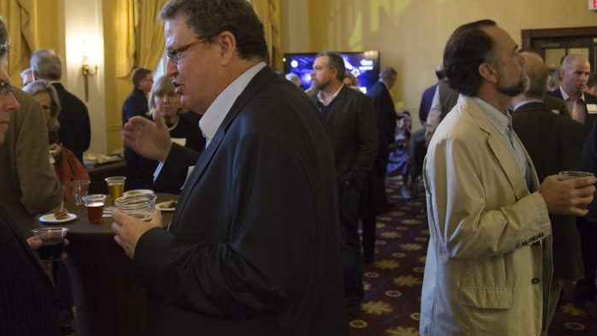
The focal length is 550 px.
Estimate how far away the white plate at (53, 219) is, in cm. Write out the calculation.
Opposite edges: (38, 217), (76, 218)
True span: about 16.9 cm
Apparent span = sqrt((76 - 38)^2 + (218 - 217)^2) = 38 px
Distance = focal length * true span / apparent span = 550 * 16.9 / 38 = 244.6 cm
